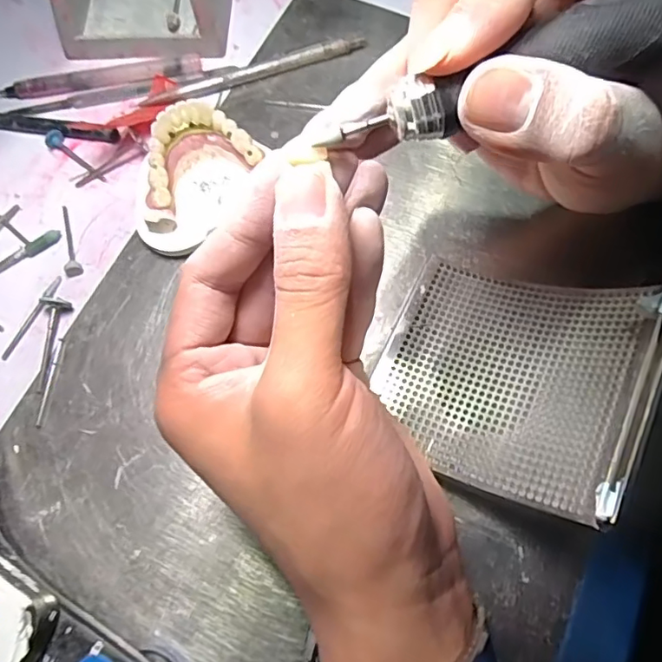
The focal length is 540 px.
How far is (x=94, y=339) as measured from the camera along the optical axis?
276mm

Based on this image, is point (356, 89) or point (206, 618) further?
point (206, 618)

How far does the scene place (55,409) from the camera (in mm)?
265

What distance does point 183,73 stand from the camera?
0.328m

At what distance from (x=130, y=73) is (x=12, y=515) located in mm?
251

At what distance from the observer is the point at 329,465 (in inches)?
5.32

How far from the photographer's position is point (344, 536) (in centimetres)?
13.7

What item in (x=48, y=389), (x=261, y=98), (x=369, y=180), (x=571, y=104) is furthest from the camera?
(x=261, y=98)

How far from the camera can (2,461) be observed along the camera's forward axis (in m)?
0.258

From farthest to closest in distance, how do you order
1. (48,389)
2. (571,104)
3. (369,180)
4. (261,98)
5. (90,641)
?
(261,98)
(48,389)
(90,641)
(369,180)
(571,104)

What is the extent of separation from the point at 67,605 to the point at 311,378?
16.4cm

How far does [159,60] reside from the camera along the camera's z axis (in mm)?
323

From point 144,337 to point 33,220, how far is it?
0.098 m

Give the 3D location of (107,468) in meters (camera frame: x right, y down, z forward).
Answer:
(-0.105, 0.064, 0.255)

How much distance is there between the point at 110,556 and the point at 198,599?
4.4 cm

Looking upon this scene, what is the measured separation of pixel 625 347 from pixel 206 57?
28.3 cm

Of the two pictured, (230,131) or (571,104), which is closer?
(571,104)

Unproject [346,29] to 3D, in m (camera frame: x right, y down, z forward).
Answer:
(0.010, -0.187, 0.336)

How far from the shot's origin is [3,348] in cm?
27.7

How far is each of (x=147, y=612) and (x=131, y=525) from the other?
0.037 m

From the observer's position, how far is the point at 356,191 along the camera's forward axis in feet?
0.524

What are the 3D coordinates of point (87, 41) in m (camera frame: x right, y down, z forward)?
(-0.146, -0.174, 0.324)

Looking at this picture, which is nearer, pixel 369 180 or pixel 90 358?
pixel 369 180
